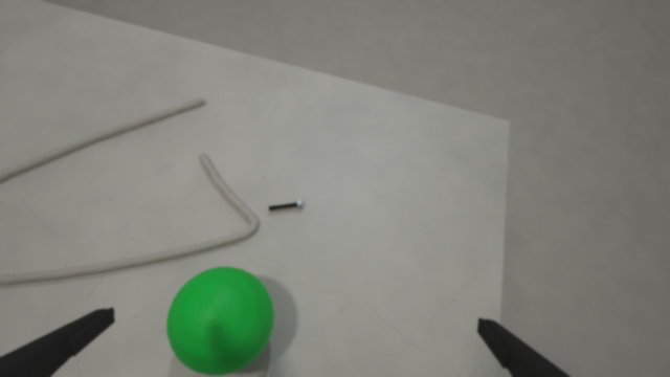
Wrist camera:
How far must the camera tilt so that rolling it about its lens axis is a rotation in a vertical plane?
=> 61 degrees
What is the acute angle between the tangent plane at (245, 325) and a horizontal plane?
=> 39 degrees
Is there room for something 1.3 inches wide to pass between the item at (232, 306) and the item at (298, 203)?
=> yes
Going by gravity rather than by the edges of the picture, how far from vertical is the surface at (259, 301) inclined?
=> 36 degrees
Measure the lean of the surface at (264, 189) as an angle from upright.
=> 90 degrees
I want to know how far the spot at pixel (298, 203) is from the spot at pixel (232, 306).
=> 3.6 inches
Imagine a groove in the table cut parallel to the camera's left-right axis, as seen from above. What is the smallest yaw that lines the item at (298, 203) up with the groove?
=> 11 degrees
